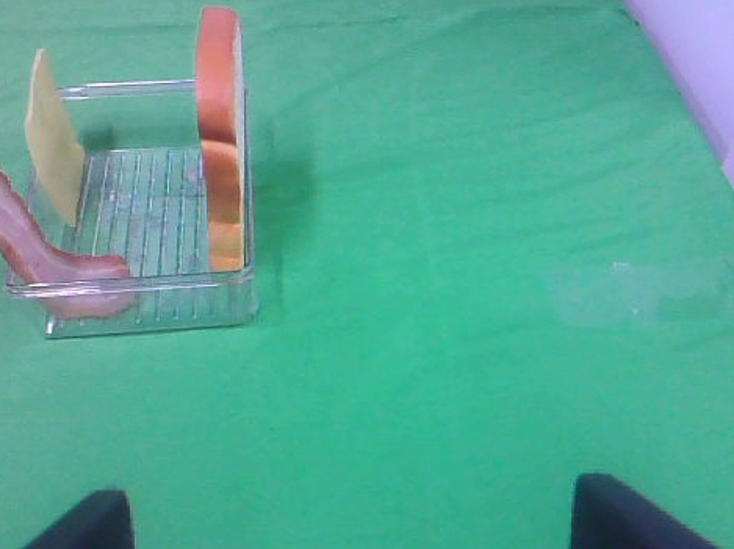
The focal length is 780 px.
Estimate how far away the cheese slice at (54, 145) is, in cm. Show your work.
Physical size ≈ 9.6 cm
Endpoints: (32, 67), (76, 219)
Size in the image = √((76 - 32)² + (219 - 67)²) = 158 px
Depth = focal length · physical size / size in the image = 780 · 9.6 / 158 = 47.4 cm
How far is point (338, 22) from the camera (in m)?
0.682
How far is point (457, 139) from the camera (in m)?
0.578
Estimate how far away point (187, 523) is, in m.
0.382
